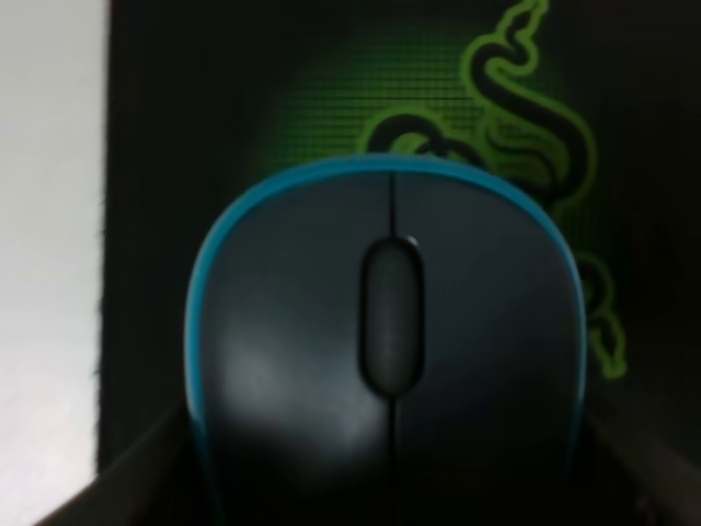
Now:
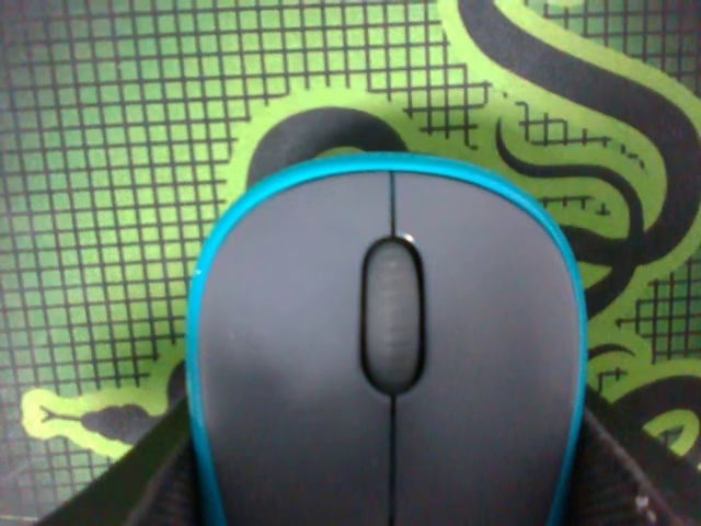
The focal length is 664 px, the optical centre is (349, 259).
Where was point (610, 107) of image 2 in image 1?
[541, 122]
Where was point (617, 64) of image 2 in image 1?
[544, 102]
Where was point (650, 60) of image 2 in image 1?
[560, 101]
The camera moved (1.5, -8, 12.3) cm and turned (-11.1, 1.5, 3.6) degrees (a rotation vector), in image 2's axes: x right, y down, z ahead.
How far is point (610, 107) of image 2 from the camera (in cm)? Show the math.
Match in image 1: (541, 122)
Lens distortion: small
Without the rotation = (541, 122) rotated by (11.1, -1.5, -3.6) degrees = (520, -30)
Disparity in y = -30 - 107 = -137 px
Pixels from centre = -30 - 259 = -289 px
Depth = (focal length * move down - pixels from centre * move ahead) / disparity = (664 * (-8) - (-289) * 12.3) / (-137) = (-5312 - (-3554.7)) / (-137) = -1757.3 / (-137) = 12.8 cm
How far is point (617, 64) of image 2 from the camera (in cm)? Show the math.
Match in image 1: (544, 102)
Lens distortion: small
Without the rotation = (544, 102) rotated by (11.1, -1.5, -3.6) degrees = (523, -53)
Disparity in y = -53 - 64 = -117 px
Pixels from centre = -53 - 259 = -312 px
Depth = (focal length * move down - pixels from centre * move ahead) / disparity = (664 * (-8) - (-312) * 12.3) / (-117) = (-5312 - (-3837.6)) / (-117) = -1474.4 / (-117) = 12.6 cm
